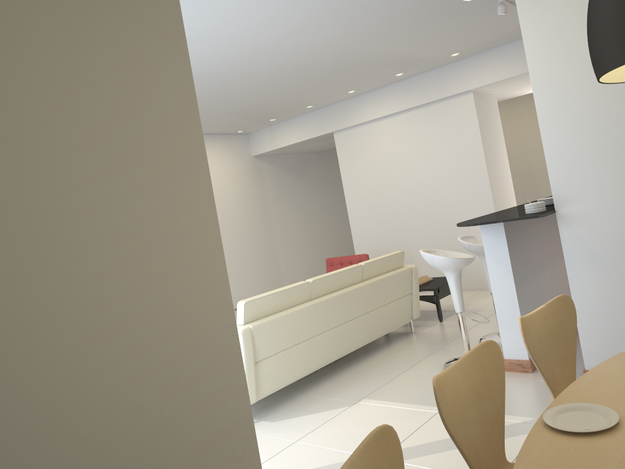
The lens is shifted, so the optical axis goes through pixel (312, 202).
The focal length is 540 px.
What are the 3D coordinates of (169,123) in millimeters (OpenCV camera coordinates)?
(-512, -284, 1933)

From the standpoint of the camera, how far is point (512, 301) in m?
4.15

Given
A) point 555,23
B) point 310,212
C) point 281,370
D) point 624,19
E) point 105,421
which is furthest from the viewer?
point 310,212

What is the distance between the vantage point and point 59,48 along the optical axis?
1.67 meters

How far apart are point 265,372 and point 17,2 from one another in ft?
10.7

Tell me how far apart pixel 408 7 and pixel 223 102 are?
325cm

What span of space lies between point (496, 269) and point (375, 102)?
15.2 feet

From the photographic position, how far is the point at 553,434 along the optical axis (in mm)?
1579

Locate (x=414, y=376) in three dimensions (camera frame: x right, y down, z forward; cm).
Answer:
(85, 145, 450)

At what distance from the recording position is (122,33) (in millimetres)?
1846

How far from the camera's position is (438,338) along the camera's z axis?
5551mm

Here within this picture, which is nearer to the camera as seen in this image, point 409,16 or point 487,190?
point 409,16

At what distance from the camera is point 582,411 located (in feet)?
5.54

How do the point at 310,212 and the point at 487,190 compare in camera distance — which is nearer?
the point at 487,190

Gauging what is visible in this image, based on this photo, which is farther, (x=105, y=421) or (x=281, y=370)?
(x=281, y=370)

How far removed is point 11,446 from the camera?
141cm

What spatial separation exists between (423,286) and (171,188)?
4.90 m

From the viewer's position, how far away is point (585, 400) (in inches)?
69.6

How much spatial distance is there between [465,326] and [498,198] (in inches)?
137

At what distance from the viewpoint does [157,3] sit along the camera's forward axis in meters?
1.97

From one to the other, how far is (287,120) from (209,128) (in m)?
1.42

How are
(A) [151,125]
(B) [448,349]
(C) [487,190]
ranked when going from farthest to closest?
(C) [487,190] → (B) [448,349] → (A) [151,125]

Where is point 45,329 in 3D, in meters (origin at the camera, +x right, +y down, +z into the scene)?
(-0.75, 0.36, 1.52)
